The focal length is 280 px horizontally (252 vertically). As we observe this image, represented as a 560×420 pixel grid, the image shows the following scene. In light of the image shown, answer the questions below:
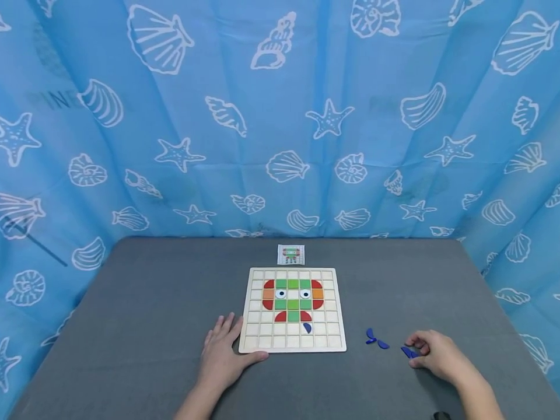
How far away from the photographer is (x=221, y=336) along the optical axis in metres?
0.580

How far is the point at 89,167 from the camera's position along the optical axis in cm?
67.4

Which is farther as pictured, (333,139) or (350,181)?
(350,181)

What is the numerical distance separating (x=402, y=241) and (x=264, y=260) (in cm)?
41.8

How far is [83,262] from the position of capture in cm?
71.4

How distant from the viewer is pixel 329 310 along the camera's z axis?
2.111 ft

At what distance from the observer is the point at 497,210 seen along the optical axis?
0.736 meters

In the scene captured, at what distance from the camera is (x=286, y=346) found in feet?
1.928

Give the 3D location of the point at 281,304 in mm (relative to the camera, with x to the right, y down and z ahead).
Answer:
(5, 248, 659)

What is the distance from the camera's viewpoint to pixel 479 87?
0.481 meters

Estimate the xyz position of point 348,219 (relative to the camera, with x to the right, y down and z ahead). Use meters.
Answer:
(0.188, 0.028, 0.740)

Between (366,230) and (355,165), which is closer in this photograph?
(355,165)

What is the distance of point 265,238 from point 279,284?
0.190m

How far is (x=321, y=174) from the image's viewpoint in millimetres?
647

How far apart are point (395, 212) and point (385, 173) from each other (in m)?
0.174

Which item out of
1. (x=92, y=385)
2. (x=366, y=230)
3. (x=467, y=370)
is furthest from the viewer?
(x=366, y=230)

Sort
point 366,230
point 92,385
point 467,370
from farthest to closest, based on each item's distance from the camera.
point 366,230 → point 92,385 → point 467,370

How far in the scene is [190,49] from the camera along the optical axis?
1.511ft

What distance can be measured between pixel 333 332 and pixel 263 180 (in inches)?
16.44

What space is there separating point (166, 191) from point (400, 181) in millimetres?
575

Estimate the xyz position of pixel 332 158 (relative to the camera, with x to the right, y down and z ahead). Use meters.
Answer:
(0.118, -0.129, 0.615)

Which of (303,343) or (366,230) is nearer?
(303,343)

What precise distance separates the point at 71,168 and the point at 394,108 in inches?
27.44
